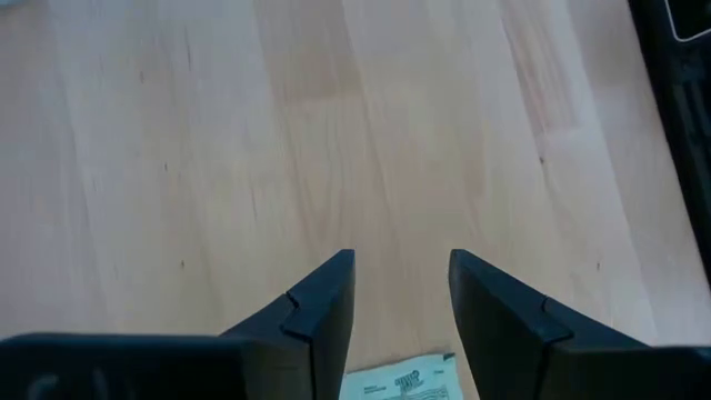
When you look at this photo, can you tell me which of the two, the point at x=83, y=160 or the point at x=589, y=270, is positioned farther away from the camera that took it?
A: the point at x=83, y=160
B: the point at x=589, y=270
B
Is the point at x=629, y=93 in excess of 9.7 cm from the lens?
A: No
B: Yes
B
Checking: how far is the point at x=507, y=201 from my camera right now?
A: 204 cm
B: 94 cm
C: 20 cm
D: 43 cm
C
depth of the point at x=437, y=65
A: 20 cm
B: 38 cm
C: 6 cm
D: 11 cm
A
